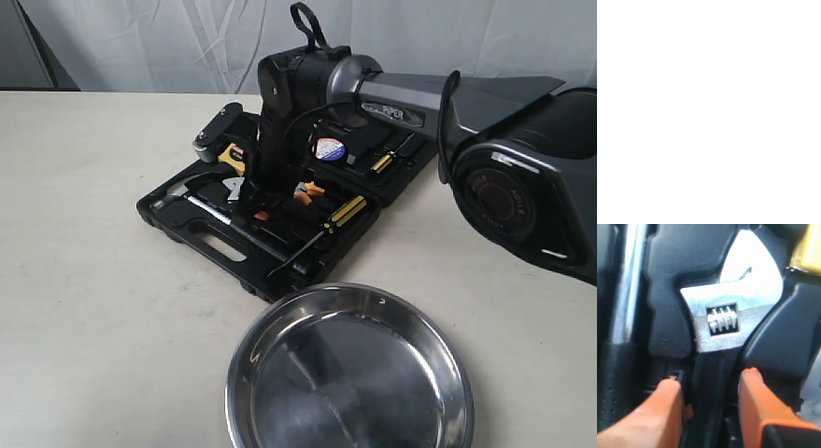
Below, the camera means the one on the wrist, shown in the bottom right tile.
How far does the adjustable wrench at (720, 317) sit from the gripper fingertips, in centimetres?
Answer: 3.9 cm away.
